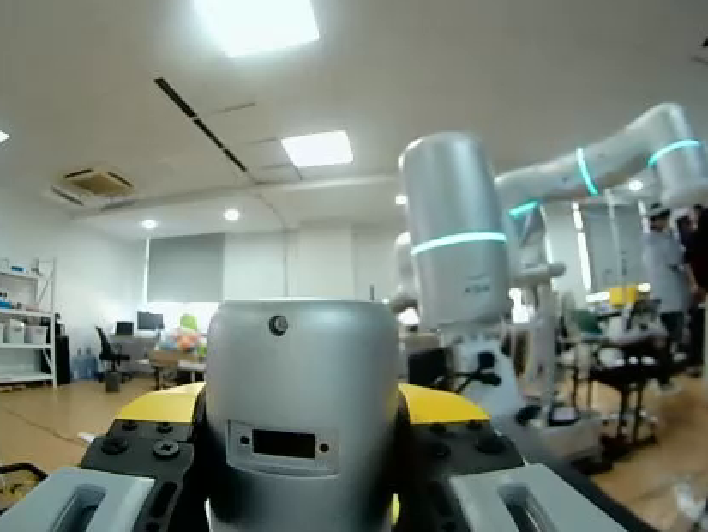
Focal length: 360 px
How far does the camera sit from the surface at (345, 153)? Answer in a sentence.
I'd say 3.52 m.
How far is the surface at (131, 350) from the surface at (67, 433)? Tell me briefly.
Close to 3.18 m.
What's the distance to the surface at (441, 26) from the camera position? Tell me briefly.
Approximately 1.86 m.
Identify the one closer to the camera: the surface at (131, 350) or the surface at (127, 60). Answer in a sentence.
The surface at (127, 60) is nearer.
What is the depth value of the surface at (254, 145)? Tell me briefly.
Maybe 3.17 m.
